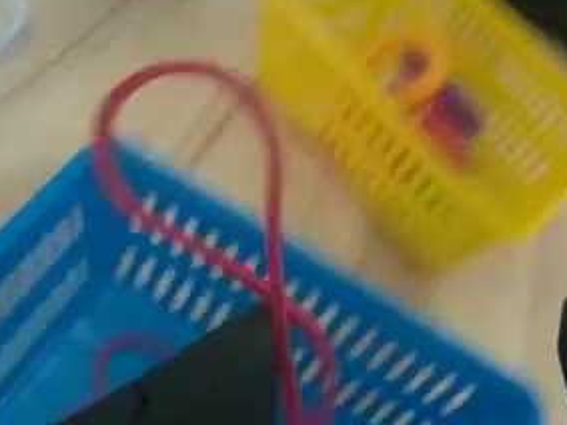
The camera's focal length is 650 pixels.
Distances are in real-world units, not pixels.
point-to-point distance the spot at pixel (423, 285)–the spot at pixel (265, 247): 104 millimeters
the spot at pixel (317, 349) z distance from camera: 208 millimeters
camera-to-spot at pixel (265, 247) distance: 192 millimeters
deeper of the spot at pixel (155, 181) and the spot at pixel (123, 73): the spot at pixel (123, 73)
